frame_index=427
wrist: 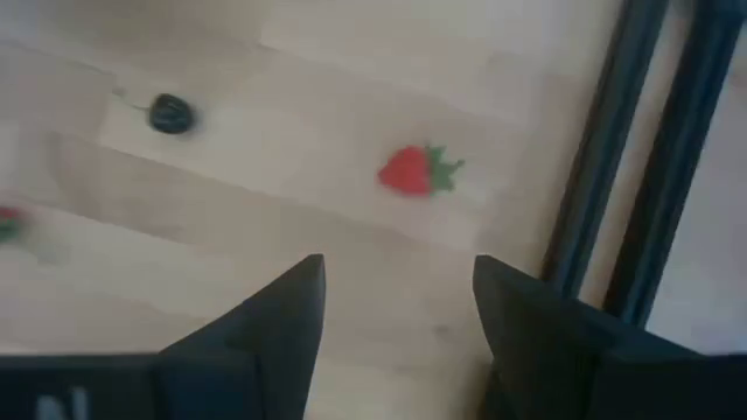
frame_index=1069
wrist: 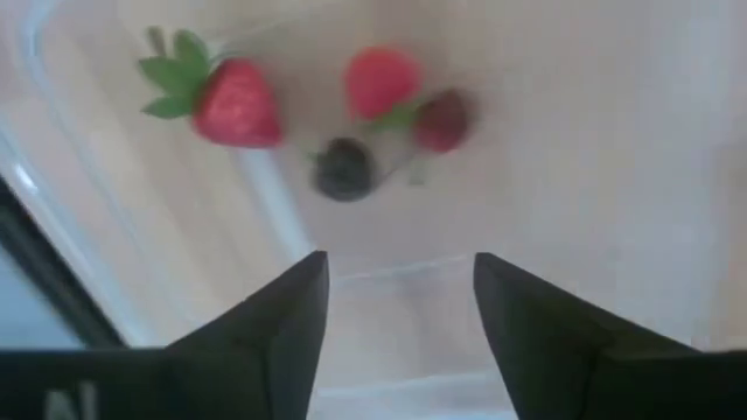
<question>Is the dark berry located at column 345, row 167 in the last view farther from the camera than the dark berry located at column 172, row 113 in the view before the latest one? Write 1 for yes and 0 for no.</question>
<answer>0</answer>
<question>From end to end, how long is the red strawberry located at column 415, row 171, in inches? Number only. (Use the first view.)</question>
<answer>2.1</answer>
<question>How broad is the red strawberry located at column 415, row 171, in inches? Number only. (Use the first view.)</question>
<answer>1.4</answer>
